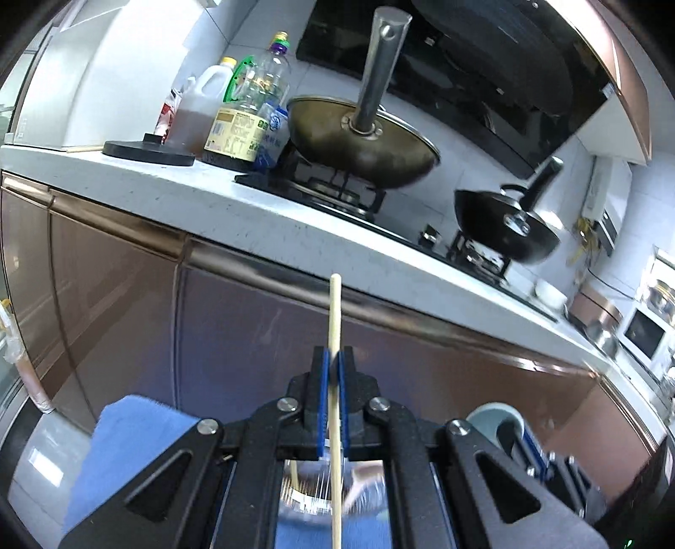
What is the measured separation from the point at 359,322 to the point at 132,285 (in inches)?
10.41

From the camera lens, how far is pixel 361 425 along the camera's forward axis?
2.90 inches

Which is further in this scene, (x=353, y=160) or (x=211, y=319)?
(x=353, y=160)

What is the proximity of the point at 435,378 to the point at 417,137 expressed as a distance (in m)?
0.357

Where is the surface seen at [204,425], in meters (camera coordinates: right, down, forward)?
(-0.040, 0.043, 0.064)

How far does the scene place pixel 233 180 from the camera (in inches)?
10.53

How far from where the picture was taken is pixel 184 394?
30.8 cm

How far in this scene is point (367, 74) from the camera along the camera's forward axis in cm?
21.1

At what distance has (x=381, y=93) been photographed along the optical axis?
240mm

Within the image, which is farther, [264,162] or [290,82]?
[290,82]

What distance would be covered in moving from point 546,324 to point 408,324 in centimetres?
27.3

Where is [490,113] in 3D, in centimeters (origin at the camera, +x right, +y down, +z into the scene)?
(47.9, -52.3, 55.6)

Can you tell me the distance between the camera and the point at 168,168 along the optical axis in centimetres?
22.0

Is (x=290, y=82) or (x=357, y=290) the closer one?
(x=357, y=290)

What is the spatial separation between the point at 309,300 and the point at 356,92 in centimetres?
69.9

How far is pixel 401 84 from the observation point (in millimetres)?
565

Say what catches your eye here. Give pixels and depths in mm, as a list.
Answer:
- chopstick [336,321]: 124 mm

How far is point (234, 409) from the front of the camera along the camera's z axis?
1.060 feet
